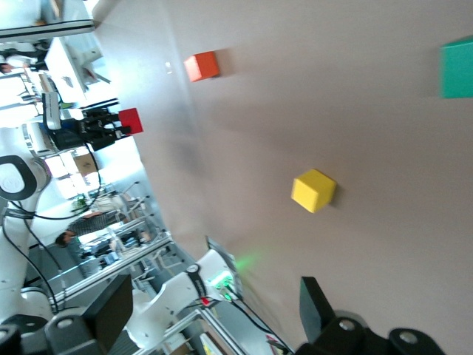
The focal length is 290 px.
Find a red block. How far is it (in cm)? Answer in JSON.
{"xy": [201, 66], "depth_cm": 61.4}
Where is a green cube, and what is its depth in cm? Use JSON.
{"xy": [457, 53], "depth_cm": 24.7}
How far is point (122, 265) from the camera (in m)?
1.549
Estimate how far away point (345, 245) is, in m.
0.529
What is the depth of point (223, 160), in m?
0.785
